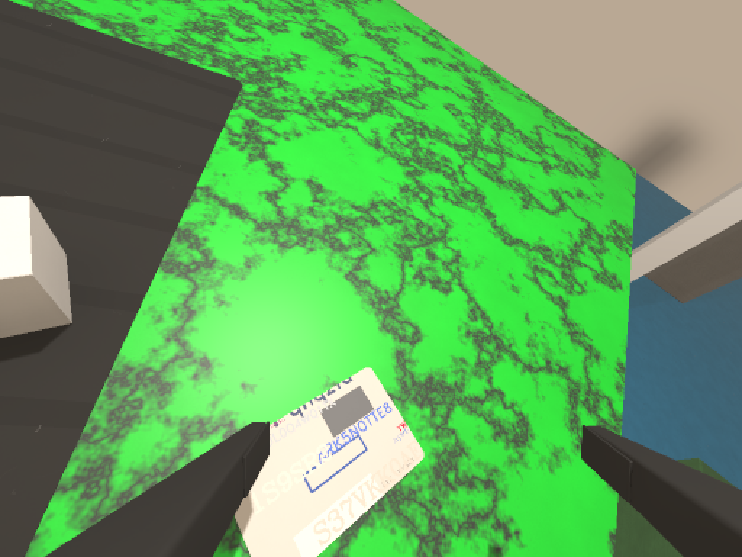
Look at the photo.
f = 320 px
Q1. Compared with the jaws, is the spot at (x=331, y=242) on the left or the right?
A1. Left.

Q2. How far is the card located at (x=326, y=469) displaced sideways from the gripper fingers, in cm?
A2. 3.9 cm left.

Q3. lateral offset of the spot at (x=363, y=533) from the gripper fingers, in cm?
A3. 2.2 cm left.

Q4. How far above or below the gripper's pointing line does the card located at (x=326, y=469) sit in the in-hand camera, in cm?
A4. 3.3 cm down.

Q5. What distance along the pointing axis separates the jaws from the card located at (x=326, y=469), in cm?
A5. 3.5 cm.

Q6. Measured only along the gripper's pointing direction, how far away from the fingertips is the spot at (x=363, y=533), in cm?
A6. 2.6 cm.

Q7. From the fingertips, how far forward (along the gripper axis) is the spot at (x=84, y=229), in cm?
A7. 6.1 cm.

